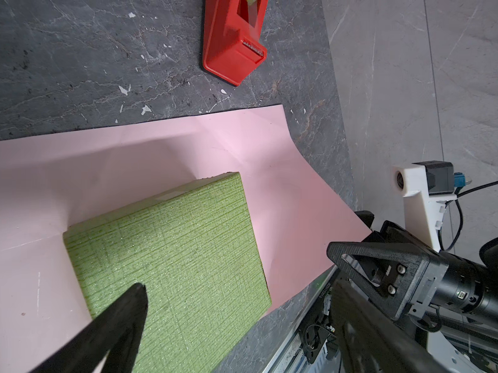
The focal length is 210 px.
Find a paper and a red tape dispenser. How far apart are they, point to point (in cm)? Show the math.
Paper: pixel (25, 187), depth ≈ 15.4 cm
Red tape dispenser: pixel (235, 53), depth ≈ 23.6 cm
Gap across the image ≈ 20.6 cm
Depth gap = 23.6 − 15.4 = 8.2 cm
Distance = √(gap across the image² + depth gap²) = √(20.6² + 8.2²) = 22.2 cm
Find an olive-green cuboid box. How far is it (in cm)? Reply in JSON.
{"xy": [175, 242], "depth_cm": 14.8}
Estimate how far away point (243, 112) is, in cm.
30.8
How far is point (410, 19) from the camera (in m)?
0.458
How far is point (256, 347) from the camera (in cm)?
29.5
